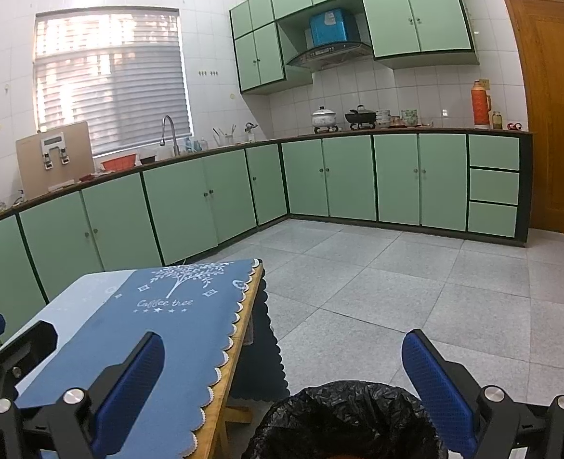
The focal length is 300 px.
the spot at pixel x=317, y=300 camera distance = 5 ft.
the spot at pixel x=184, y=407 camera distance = 1 ft.
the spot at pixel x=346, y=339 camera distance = 4 ft.
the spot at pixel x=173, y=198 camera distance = 7 ft.
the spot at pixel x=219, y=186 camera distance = 7 ft.
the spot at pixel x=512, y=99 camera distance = 5 ft.
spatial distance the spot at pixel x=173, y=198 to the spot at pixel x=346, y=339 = 5 ft.
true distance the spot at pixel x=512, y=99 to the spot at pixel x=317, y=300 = 7 ft.
